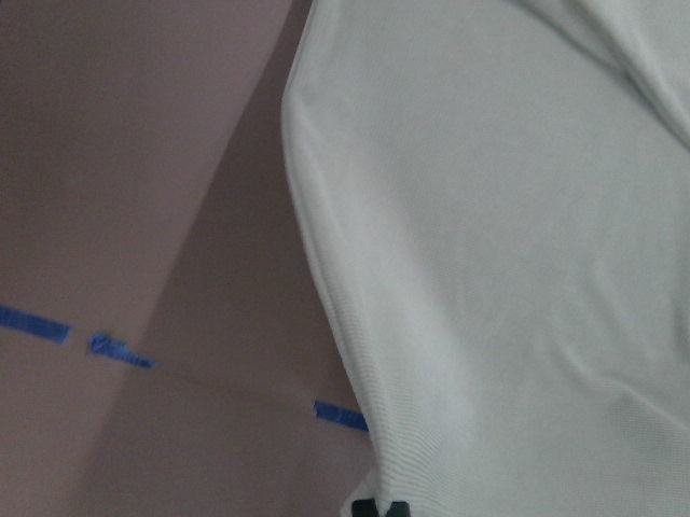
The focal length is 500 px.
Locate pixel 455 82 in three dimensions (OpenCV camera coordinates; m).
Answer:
(0.073, -0.119, 0.334)

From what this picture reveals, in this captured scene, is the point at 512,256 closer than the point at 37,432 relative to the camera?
No

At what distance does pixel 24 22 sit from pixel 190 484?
266 millimetres

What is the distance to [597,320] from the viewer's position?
38.4 centimetres

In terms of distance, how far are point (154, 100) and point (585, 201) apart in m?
0.304

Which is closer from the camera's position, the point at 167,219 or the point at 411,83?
the point at 167,219

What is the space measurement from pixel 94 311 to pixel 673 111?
1.447ft

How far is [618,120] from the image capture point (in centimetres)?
37.9

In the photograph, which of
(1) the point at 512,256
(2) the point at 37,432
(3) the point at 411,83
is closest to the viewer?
(2) the point at 37,432

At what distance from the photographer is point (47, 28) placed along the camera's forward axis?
25.9 centimetres

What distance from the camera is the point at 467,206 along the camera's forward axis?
34.0cm

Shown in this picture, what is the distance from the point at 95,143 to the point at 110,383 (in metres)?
0.131

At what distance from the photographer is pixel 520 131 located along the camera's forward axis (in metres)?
0.352

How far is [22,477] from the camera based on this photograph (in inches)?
10.41

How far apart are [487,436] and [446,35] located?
27.4 centimetres

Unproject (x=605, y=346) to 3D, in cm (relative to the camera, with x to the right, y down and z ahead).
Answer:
(20.0, 6.5, 38.6)

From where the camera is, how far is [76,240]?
0.878 feet

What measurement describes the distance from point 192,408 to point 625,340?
12.88 inches

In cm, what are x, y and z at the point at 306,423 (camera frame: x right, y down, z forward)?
(-2.4, 10.1, 31.1)

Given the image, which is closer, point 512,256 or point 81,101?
point 81,101

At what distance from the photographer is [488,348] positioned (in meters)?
0.351

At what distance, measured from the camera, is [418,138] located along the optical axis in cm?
32.7

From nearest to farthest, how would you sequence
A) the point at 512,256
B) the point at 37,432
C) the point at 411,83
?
1. the point at 37,432
2. the point at 411,83
3. the point at 512,256
